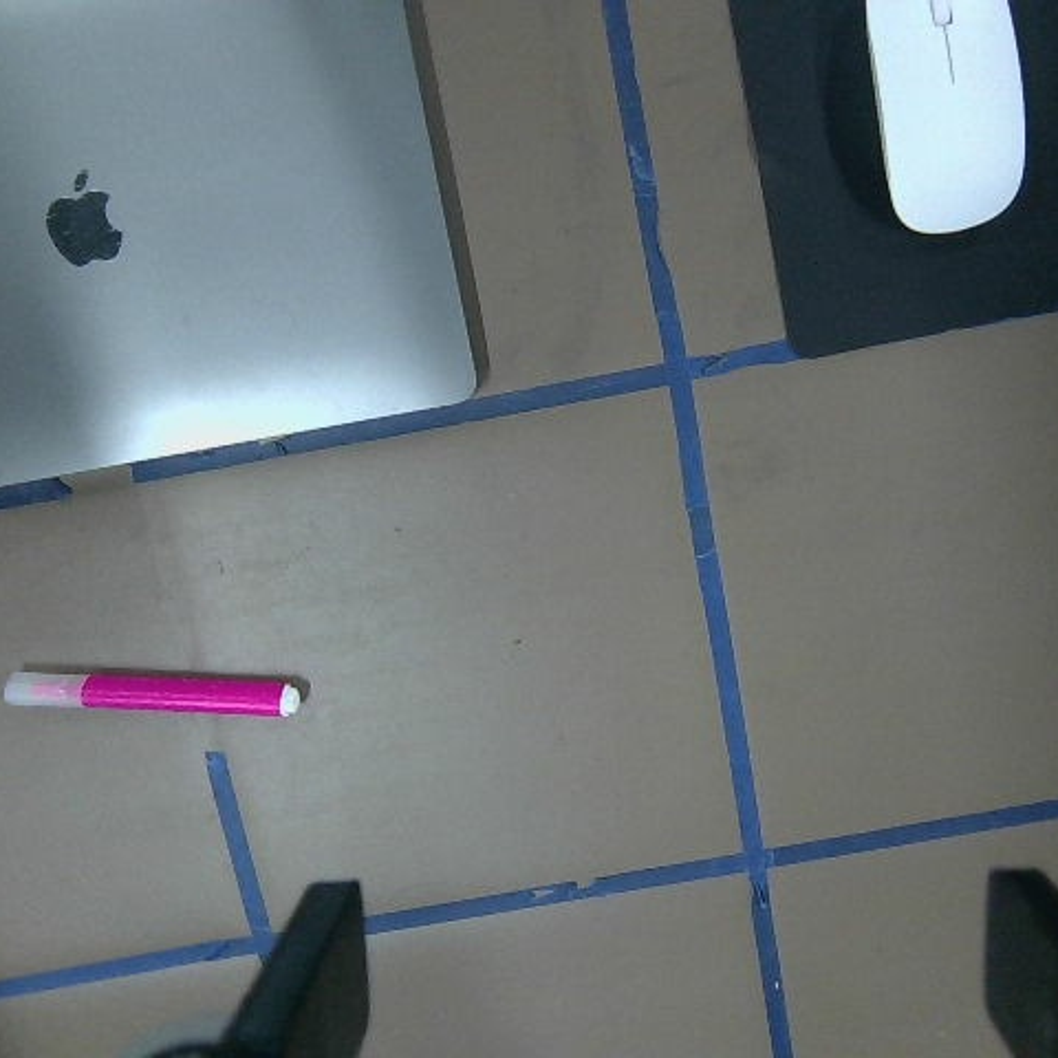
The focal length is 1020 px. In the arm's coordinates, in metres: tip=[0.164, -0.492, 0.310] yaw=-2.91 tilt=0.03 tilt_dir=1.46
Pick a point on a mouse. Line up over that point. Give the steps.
Mouse: at (924, 71)
Going straight down, the gripper lands at: (629, 570)
Offset right in the picture ≈ 0.123 m
Offset up in the picture ≈ 0.209 m
Picture right, in the arm's axes = (cos(yaw), sin(yaw)) = (cos(-2.91), sin(-2.91)) = (-0.973, -0.230)
Picture up, in the arm's axes = (-sin(yaw), cos(yaw)) = (0.230, -0.973)
Move = offset right × picture right + offset up × picture up = 0.123 × (-0.973, -0.230) + 0.209 × (0.230, -0.973) = (-0.072, -0.232) m
Target = tip + move = (0.164, -0.492) + (-0.072, -0.232) = (0.092, -0.724) m
Distance to move = √((-0.072)² + (-0.232)²) = 0.243 m
Already lined up (within 0.02 m)? 0.243 ≥ 0.02, so no
